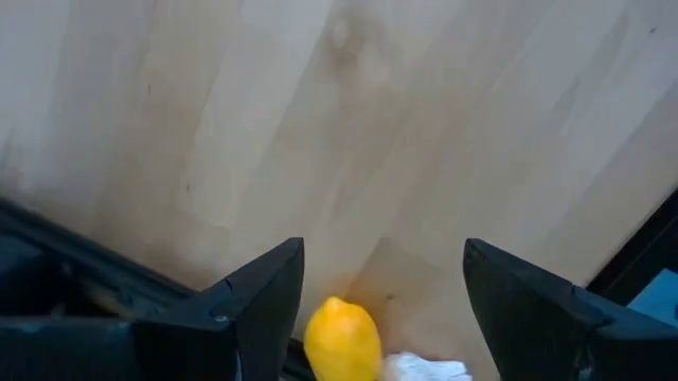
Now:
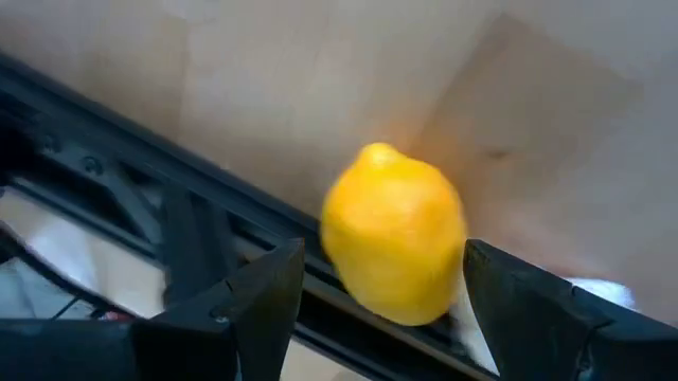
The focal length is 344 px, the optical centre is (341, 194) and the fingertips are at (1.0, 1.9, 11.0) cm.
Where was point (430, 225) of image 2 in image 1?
[362, 339]
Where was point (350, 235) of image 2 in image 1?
[322, 351]
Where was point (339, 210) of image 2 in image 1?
[316, 336]
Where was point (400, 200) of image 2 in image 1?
[346, 327]
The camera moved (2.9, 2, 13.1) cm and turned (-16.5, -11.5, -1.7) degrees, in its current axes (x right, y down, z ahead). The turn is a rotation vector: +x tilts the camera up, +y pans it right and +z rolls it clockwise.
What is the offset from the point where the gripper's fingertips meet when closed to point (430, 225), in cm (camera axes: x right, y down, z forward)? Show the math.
Match in image 1: (362, 339)
Lens distortion: small, but the point shifts too little to triangulate reliably
Depth by eye ≈ 11.5 cm
Right of the camera = (x − centre x) × depth ÷ focal length = (430 − 341) × 11.5 ÷ 344 = 3.0 cm
Down from the camera = (y − centre y) × depth ÷ focal length = (225 − 194) × 11.5 ÷ 344 = 1.0 cm
From the fingertips = (right, down, depth) − fingertips = (3.0, 1.0, 11.5) − (1.0, 1.9, 11.0) = (2.0, -0.9, 0.5) cm
Would the fingertips close on that exact spot? maybe
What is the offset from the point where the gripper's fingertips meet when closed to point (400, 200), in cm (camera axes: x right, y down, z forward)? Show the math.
Match in image 1: (346, 327)
Lens distortion: small, but the point shifts too little to triangulate reliably
Depth by eye ≈ 11.5 cm
Right of the camera = (x − centre x) × depth ÷ focal length = (400 − 341) × 11.5 ÷ 344 = 2.0 cm
Down from the camera = (y − centre y) × depth ÷ focal length = (200 − 194) × 11.5 ÷ 344 = 0.2 cm
From the fingertips = (right, down, depth) − fingertips = (2.0, 0.2, 11.5) − (1.0, 1.9, 11.0) = (1.0, -1.7, 0.5) cm
Would the fingertips close on that exact spot? maybe
